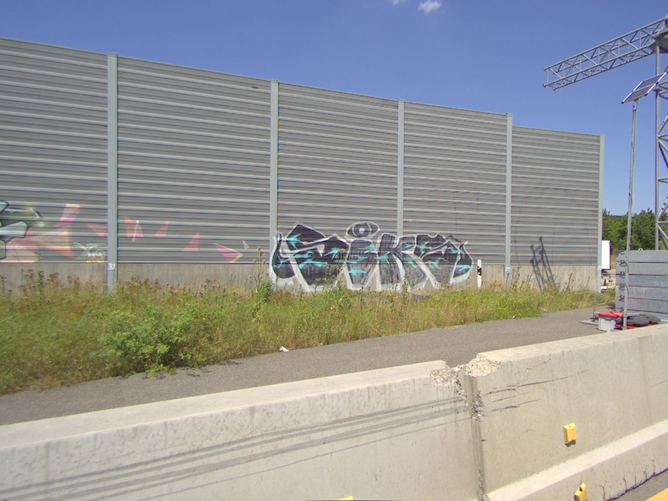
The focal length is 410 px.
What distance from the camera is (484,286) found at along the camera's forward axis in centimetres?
1330

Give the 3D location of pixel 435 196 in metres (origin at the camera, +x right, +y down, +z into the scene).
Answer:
(3.35, -1.69, 13.33)

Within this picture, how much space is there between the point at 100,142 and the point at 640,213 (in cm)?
9137

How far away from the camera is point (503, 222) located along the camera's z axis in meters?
13.9

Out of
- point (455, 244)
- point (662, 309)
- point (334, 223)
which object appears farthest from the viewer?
point (455, 244)

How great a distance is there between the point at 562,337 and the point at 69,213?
1112 centimetres

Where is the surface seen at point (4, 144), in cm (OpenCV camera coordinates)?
(-756, -235, 992)

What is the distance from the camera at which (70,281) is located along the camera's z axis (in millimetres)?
9507

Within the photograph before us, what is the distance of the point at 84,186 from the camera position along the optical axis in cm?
1040

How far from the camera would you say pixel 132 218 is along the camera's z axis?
10697 mm

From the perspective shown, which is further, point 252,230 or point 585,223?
point 585,223

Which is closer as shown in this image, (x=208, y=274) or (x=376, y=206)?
(x=208, y=274)

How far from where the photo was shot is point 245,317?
6621mm

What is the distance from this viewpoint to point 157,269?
10.9 metres

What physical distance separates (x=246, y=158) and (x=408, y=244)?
5.54 meters

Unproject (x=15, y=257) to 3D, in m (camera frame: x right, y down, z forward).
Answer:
(-7.42, 0.17, 10.02)

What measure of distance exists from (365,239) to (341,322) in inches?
222

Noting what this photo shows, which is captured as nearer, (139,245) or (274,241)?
(139,245)

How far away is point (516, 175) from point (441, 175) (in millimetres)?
2897

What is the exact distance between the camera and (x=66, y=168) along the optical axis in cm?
1027

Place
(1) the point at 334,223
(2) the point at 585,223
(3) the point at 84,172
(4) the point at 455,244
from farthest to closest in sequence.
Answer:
(2) the point at 585,223, (4) the point at 455,244, (1) the point at 334,223, (3) the point at 84,172

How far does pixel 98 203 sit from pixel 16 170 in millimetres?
1789

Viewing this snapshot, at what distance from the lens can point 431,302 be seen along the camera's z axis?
34.1ft
